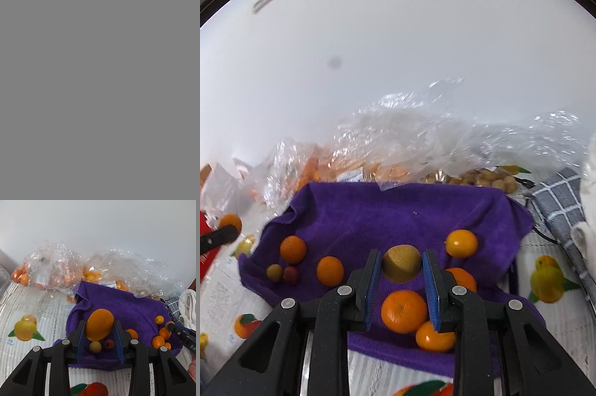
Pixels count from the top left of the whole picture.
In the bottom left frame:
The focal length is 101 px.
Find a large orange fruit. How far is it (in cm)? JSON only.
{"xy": [99, 324], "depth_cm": 10.8}
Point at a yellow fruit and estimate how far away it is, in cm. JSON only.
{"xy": [95, 346], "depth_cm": 17.0}
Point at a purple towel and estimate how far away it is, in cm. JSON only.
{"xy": [126, 305], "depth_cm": 31.4}
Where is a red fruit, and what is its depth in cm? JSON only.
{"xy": [109, 344], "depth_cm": 18.5}
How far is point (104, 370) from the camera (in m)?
0.159
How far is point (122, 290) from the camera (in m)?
0.315
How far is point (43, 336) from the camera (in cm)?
16.8
